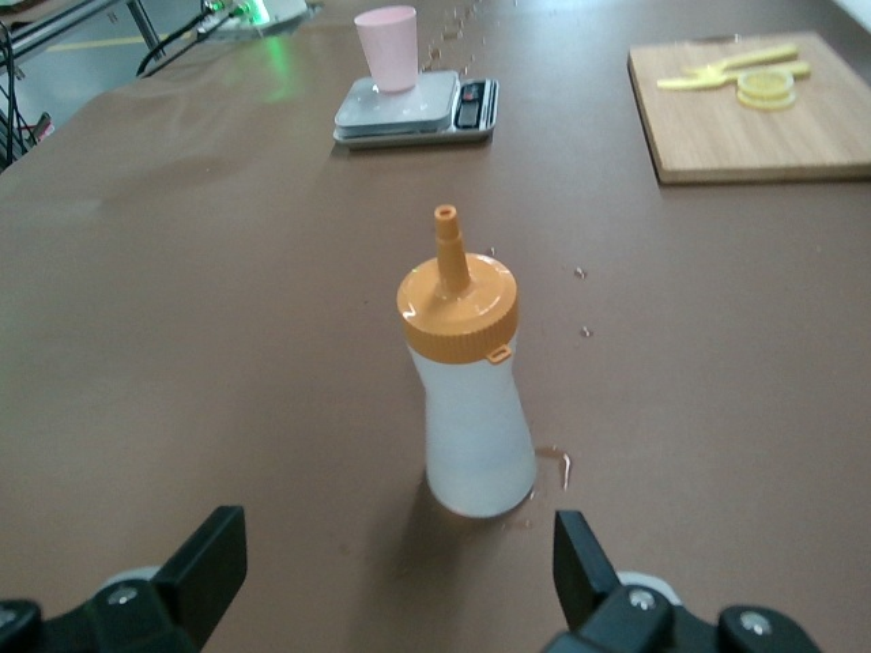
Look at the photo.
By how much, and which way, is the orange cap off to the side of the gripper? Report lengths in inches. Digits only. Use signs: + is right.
0.8
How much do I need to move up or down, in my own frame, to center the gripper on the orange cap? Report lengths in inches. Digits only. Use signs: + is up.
2.6
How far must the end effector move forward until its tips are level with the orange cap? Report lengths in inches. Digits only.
2.6
